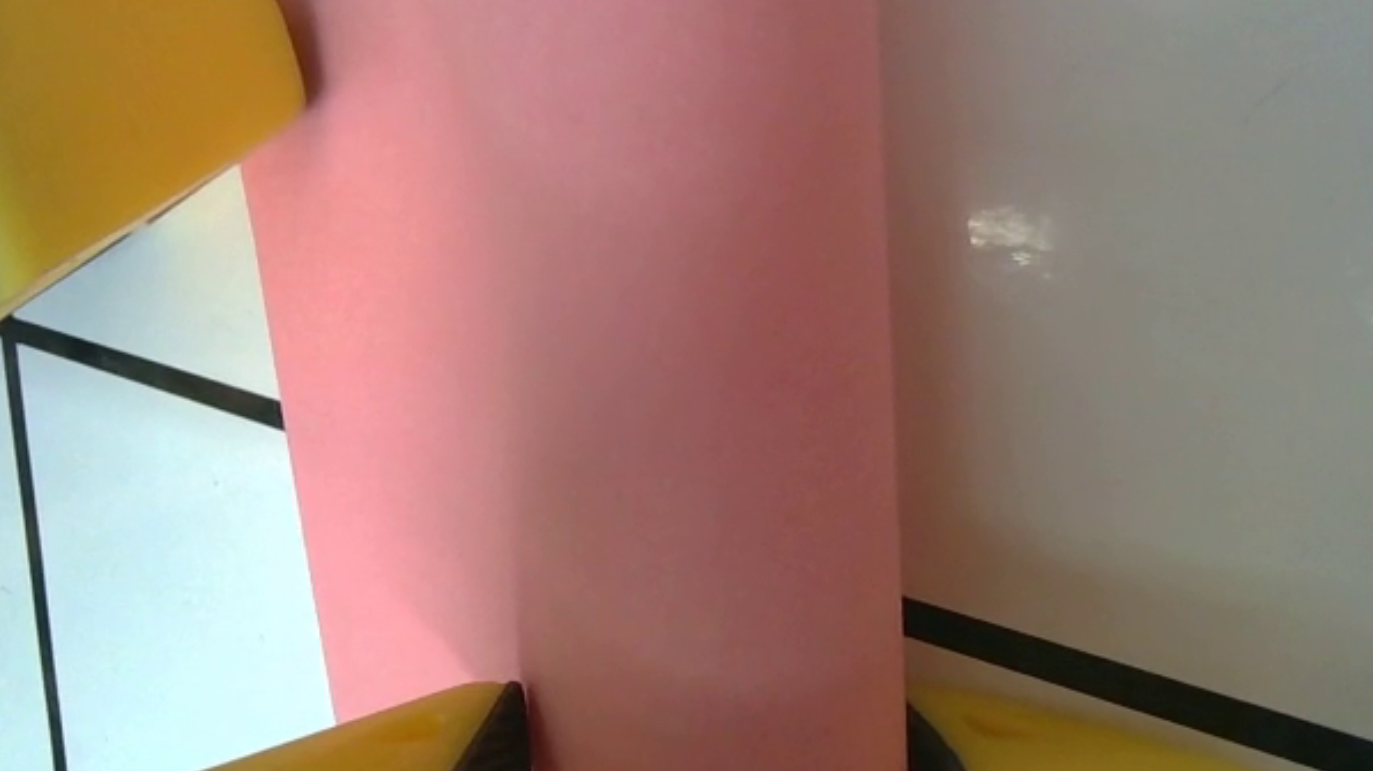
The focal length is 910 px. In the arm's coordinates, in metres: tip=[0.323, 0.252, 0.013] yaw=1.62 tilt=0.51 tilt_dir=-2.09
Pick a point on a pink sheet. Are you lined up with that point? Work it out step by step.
Pink sheet: pixel (566, 217)
Spot straight below the gripper: (707, 725)
Offset right in the picture ≈ -0.006 m
Offset up in the picture ≈ 0.051 m
Picture right, in the arm's axes = (cos(yaw), sin(yaw)) = (cos(1.62), sin(1.62)) = (-0.049, 0.999)
Picture up, in the arm's axes = (-sin(yaw), cos(yaw)) = (-0.999, -0.049)
Move = offset right * picture right + offset up * picture up = -0.006 * (-0.049, 0.999) + 0.051 * (-0.999, -0.049) = (-0.051, -0.008) m
New position = tip + move = (0.323, 0.252) + (-0.051, -0.008) = (0.272, 0.244) m
Length of the move = sqrt((-0.051)^2 + (-0.008)^2) = 0.052 m
Lined up (within 0.02 m)? 0.052 >= 0.02, so no
